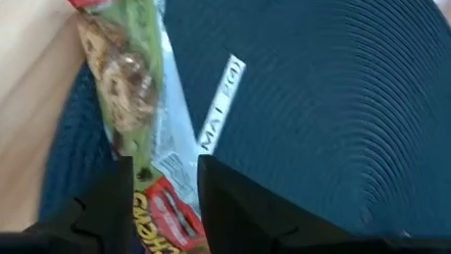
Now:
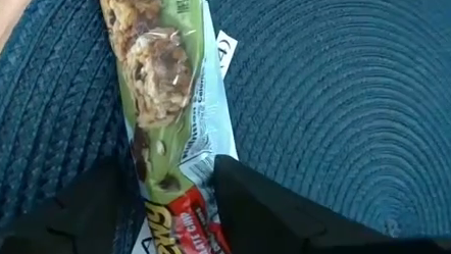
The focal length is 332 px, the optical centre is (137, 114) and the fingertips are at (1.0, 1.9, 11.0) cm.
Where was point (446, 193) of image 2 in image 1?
[408, 190]
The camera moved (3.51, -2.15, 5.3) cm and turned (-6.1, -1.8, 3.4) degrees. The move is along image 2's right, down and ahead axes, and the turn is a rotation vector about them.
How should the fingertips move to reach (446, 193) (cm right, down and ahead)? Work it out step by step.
In image 1: (408, 190)
Lens distortion: small
Without the rotation = (408, 190) rotated by (6.1, 1.8, -3.4) degrees = (424, 139)
Disparity in y = 139 − 193 = -54 px
Pixels from centre = 139 − 114 = 25 px
Depth = (focal length × move down − pixels from centre × move ahead) / disparity = (332 × (-2.15) − 25 × 5.3) / (-54) = (-713.8 − 132.5) / (-54) = -846.3 / (-54) = 15.7 cm
Right of the camera ≈ 14.8 cm
Down from the camera ≈ 3.8 cm
Offset = (right, down, depth) − fingertips = (14.8, 3.8, 15.7) − (1.0, 1.9, 11.0) = (13.8, 1.9, 4.7) cm
Is that point where the fingertips would close? no
